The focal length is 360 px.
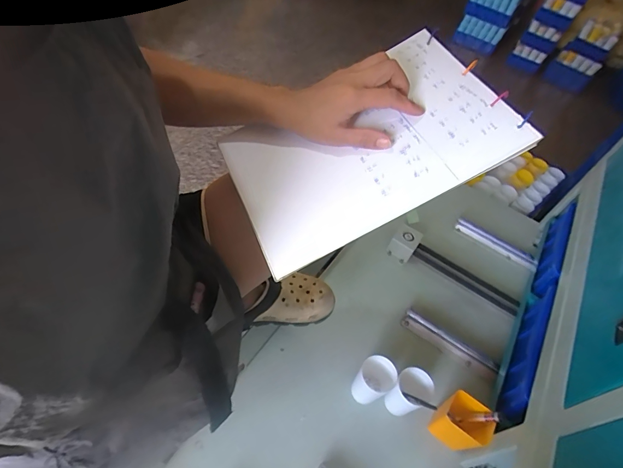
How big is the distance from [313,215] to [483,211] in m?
0.86

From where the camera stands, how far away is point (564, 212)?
0.91m

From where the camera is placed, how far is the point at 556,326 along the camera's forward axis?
66.1 cm

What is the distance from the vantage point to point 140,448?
1.259 feet

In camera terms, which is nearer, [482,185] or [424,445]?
[424,445]

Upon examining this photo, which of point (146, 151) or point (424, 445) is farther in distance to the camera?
point (424, 445)

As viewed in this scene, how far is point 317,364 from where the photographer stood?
0.74 m

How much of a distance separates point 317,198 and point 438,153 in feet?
0.43

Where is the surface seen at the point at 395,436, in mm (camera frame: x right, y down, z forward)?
(155, 372, 671)

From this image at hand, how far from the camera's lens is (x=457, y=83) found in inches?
15.63

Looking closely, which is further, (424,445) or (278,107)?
(424,445)

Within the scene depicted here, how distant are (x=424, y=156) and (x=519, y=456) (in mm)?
459

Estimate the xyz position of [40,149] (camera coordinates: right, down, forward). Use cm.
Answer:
(-13.6, -4.2, 18.3)

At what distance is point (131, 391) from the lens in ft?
1.12

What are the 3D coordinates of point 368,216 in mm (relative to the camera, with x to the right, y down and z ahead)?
(56, -17, 357)

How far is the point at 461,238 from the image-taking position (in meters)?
0.97

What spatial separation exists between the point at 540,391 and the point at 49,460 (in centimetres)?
63.3

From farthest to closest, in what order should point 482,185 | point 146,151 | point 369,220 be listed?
point 482,185 → point 369,220 → point 146,151

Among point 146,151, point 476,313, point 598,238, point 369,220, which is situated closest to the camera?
point 146,151

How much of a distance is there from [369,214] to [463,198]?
0.80 m

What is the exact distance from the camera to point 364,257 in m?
0.88

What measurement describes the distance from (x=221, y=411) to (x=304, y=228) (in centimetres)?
23.4

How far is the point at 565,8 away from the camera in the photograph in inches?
86.07
